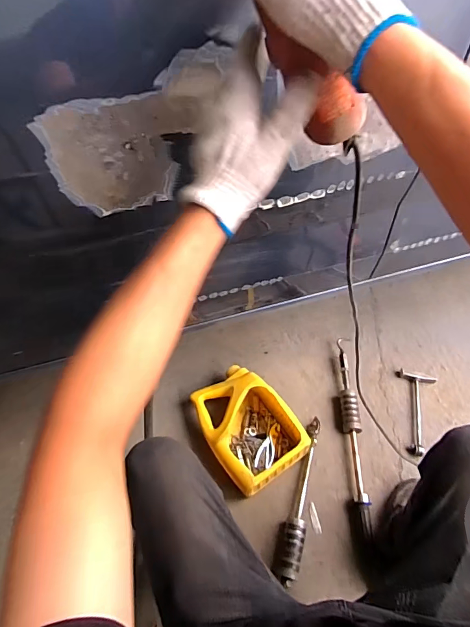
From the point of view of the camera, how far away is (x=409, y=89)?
0.771 ft

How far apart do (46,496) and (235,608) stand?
348mm

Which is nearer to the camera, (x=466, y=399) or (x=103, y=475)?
(x=103, y=475)

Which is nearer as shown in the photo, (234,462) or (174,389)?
(234,462)

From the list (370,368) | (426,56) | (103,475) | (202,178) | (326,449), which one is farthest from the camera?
(370,368)

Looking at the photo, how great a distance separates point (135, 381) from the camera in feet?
1.047

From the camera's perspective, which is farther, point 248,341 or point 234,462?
point 248,341

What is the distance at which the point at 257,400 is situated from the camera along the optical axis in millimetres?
1067

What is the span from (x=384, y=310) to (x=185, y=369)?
2.243 ft

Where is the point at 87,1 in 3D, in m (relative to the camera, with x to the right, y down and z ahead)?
(-0.272, -0.575, 0.706)

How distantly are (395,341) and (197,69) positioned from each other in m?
0.997

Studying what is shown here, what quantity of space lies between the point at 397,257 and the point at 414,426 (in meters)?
0.519

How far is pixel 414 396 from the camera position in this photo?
106.3 cm

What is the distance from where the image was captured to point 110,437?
0.307m

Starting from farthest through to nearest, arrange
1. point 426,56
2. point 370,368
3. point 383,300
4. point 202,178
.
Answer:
1. point 383,300
2. point 370,368
3. point 202,178
4. point 426,56

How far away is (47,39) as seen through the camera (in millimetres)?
730

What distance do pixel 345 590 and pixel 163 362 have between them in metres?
0.797

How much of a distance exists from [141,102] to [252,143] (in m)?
0.173

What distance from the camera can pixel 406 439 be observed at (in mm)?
1004

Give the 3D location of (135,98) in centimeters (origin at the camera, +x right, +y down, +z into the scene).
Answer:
(-10.3, -22.2, 39.6)

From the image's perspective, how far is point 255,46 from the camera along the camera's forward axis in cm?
31.8

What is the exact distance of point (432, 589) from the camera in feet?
1.581

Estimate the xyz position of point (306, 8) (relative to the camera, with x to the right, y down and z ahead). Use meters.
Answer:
(0.044, -0.189, 0.237)
